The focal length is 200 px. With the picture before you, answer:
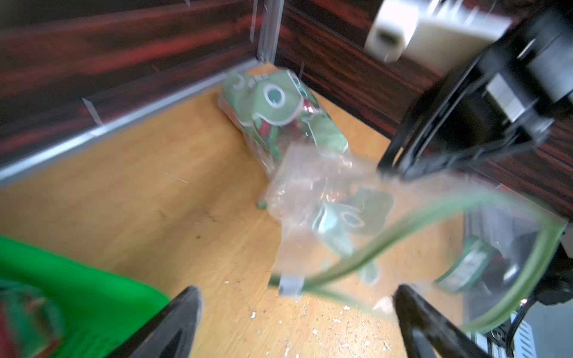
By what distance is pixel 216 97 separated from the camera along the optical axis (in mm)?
515

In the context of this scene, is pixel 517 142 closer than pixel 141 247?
Yes

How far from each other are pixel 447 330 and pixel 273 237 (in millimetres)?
299

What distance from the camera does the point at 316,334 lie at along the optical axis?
28.8 cm

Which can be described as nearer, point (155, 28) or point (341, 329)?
point (341, 329)

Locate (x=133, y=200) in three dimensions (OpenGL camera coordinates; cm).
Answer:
(-25.8, -2.8, -32.4)

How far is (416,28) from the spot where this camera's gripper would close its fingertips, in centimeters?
18.7

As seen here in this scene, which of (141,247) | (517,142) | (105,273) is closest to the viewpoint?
(517,142)

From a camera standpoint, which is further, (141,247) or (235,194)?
(235,194)

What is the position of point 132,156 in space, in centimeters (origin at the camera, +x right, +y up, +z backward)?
(-29.3, 4.2, -36.4)

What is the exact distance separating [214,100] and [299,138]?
0.258 metres

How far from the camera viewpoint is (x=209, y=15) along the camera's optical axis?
45.2 centimetres

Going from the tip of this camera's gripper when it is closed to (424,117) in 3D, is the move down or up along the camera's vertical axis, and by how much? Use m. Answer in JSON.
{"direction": "up", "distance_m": 0.094}

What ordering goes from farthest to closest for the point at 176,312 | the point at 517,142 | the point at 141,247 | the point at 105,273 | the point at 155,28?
1. the point at 155,28
2. the point at 141,247
3. the point at 105,273
4. the point at 517,142
5. the point at 176,312

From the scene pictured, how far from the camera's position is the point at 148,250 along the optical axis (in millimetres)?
290

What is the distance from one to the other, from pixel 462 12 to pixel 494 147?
92mm

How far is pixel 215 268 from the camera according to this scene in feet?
0.983

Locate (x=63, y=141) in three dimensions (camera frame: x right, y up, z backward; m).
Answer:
(-0.398, 0.064, -0.346)

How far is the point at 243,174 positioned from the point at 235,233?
0.116 m

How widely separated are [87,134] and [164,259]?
0.914ft

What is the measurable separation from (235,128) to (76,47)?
0.860ft

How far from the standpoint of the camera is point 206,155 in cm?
40.8

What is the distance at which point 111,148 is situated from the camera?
1.190 feet

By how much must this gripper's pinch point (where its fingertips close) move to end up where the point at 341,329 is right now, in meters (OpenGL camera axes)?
(0.071, -0.156, -0.204)

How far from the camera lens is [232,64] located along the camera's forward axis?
1.979ft

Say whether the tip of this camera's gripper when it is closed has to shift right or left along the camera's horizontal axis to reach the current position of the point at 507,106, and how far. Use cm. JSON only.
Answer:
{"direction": "right", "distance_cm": 12.9}

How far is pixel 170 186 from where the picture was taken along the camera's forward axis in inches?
13.88
